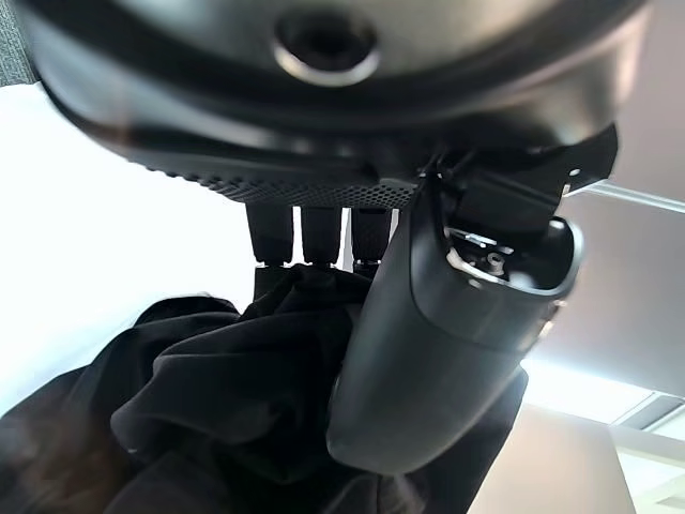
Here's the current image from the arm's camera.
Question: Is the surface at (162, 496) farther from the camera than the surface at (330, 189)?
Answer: yes

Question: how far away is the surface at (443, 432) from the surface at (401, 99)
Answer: 7.0 cm

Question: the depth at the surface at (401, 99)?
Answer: 4.8 cm

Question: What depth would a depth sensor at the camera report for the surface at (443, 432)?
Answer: 7.5 cm

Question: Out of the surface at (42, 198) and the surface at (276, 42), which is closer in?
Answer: the surface at (276, 42)

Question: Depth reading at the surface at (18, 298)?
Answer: 18.0 cm

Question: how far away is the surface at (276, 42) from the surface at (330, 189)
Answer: 4.1 cm

